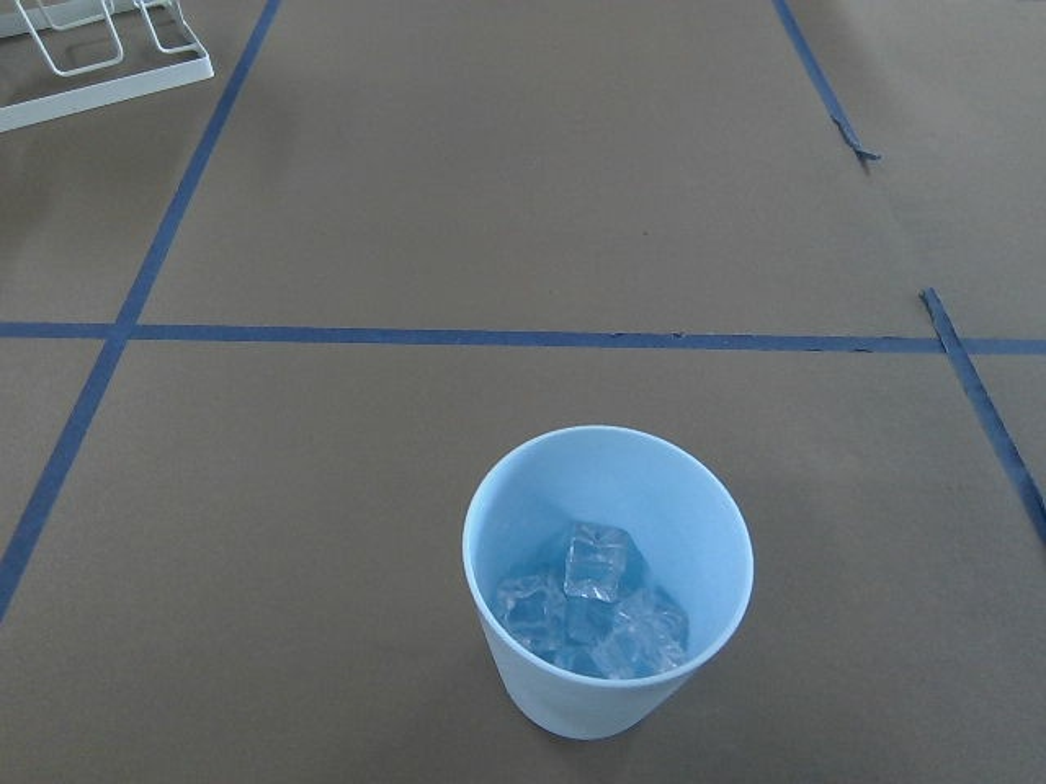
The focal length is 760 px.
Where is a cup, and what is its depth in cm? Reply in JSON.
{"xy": [623, 477], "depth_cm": 23.7}
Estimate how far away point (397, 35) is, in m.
0.553
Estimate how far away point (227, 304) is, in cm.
37.3
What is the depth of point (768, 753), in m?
0.248
